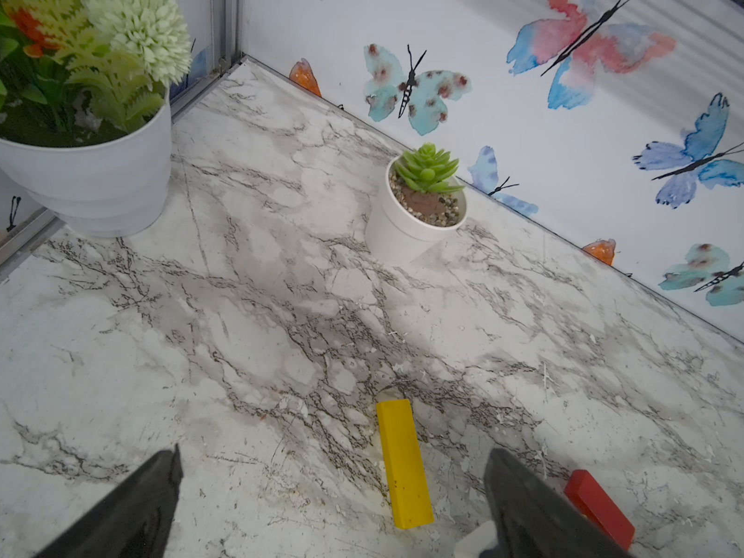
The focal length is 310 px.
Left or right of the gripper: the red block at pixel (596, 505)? Right.
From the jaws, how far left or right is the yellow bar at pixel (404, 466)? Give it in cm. 6.7 cm right.
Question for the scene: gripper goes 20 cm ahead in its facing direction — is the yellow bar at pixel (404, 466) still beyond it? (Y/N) N.
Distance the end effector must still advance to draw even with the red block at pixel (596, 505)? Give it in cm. Roughly 11.3 cm.
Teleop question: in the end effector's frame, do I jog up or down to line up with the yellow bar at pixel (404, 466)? Down.
